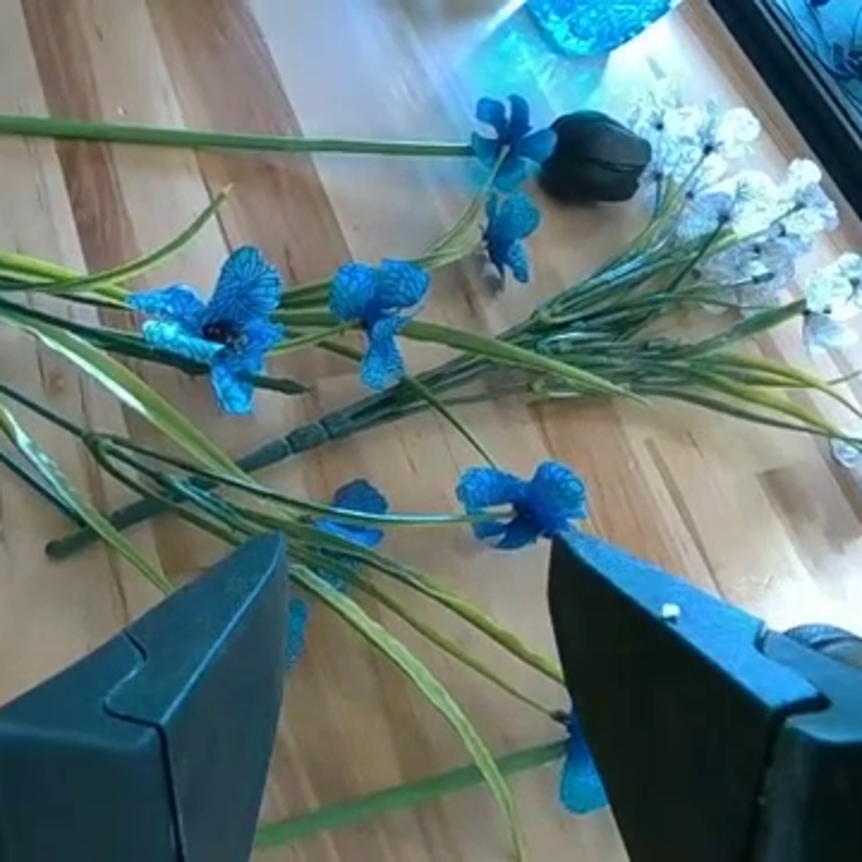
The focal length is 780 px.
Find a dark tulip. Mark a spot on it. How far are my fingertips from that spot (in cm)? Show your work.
Where the fingertips would meet: at (436, 567), depth ~ 10.9 cm
Dark tulip: at (595, 166), depth ~ 30.8 cm
Forward = object depth - fingertip depth = 30.8 - 10.9 = 19.9 cm
Right of the fingertips ~ 8.3 cm
Down from the fingertips ~ -12.5 cm
Total distance = sqrt(forward**2 + right**2 + down**2) = sqrt(19.9**2 + 8.3**2 + (-12.5)**2) = 24.9 cm
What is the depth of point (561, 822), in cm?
20.3
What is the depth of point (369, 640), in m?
0.19
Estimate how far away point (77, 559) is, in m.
0.19
